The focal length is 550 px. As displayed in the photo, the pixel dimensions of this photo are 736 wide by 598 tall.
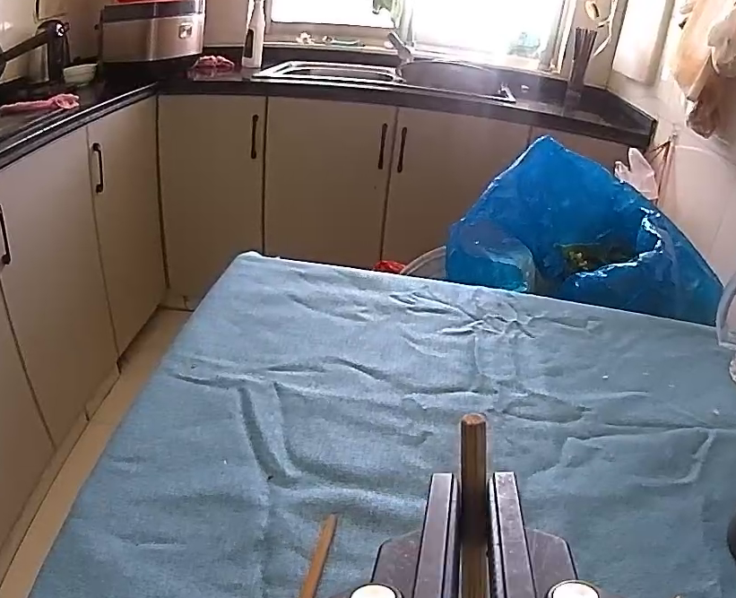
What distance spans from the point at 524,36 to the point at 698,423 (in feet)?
5.875

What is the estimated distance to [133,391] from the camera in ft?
4.949

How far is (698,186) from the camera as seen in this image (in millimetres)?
1059

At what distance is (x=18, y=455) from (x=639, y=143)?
69.51 inches

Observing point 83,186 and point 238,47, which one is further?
point 238,47

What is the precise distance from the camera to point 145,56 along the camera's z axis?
54.88 inches

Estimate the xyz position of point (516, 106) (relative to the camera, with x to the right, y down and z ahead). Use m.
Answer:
(0.390, -0.539, 1.418)

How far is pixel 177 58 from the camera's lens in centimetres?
146.0

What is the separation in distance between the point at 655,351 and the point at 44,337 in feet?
4.045

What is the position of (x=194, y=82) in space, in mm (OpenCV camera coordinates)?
(-531, -632, 1484)

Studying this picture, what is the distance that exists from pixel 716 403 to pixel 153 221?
1616mm

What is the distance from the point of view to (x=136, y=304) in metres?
1.620

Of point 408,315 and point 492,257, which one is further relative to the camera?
point 492,257

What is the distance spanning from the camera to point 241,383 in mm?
464

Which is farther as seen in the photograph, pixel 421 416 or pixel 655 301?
pixel 655 301

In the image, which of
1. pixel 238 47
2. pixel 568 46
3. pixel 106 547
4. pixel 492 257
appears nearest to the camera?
pixel 106 547

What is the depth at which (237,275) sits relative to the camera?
0.621 m

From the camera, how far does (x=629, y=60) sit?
1.470 m

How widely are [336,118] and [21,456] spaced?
1172 millimetres

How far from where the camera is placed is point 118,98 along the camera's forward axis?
4.219 feet

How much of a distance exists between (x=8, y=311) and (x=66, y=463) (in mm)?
463

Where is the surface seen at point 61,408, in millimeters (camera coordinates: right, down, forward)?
(-792, 250, 1226)

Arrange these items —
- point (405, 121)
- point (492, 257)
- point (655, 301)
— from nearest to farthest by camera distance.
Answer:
point (655, 301) < point (492, 257) < point (405, 121)
